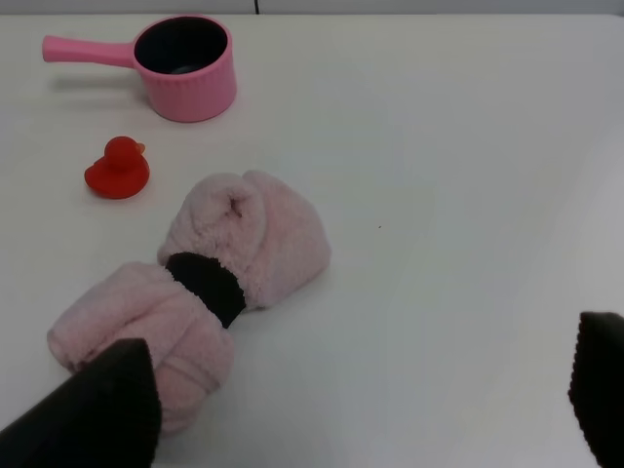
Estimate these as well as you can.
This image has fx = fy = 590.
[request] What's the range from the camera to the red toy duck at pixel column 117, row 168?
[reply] 18.4 inches
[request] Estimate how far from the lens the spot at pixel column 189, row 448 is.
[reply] 14.0 inches
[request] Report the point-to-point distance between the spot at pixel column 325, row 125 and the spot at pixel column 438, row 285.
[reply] 7.6 inches
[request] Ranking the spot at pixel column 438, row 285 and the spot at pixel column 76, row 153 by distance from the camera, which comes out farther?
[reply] The spot at pixel column 76, row 153
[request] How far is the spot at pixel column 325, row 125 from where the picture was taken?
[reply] 21.0 inches
